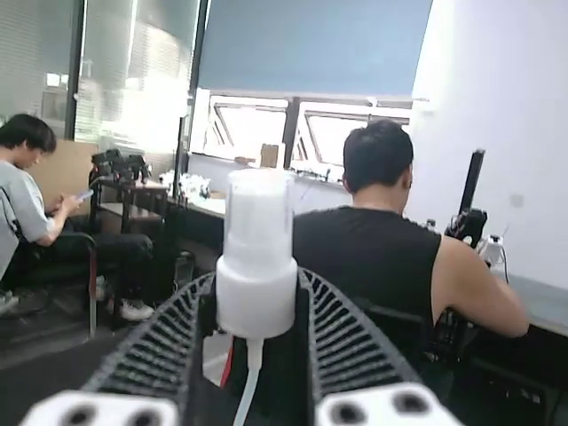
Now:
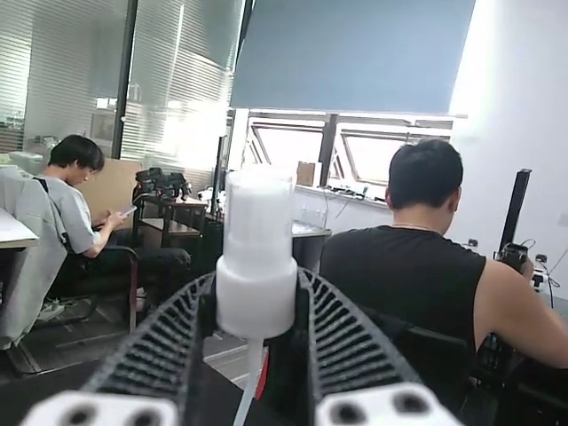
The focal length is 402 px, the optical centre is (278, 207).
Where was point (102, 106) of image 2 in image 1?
[53, 84]
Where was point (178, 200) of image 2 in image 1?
[138, 183]
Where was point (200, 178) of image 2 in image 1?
[160, 161]
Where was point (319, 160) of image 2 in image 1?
[282, 141]
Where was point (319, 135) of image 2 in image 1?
[283, 115]
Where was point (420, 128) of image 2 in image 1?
[381, 109]
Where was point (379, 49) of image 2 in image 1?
[342, 28]
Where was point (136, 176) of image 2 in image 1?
[92, 158]
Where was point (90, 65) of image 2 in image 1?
[37, 39]
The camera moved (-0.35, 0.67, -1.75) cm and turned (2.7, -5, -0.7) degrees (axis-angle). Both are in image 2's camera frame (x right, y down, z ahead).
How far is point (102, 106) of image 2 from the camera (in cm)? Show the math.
Match in image 1: (53, 84)
Lens distortion: small
Without the rotation = (53, 84) rotated by (-2.7, 5, 0.7) degrees = (101, 107)
Disparity in x = 101 - 102 = -1 px, too small to triangulate
Depth: about 265.1 cm
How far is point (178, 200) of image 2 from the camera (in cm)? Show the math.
Match in image 1: (138, 183)
Lens distortion: small
Without the rotation = (138, 183) rotated by (-2.7, 5, 0.7) degrees = (177, 201)
Disparity in x = 177 - 178 = -1 px, too small to triangulate
Depth: about 233.3 cm
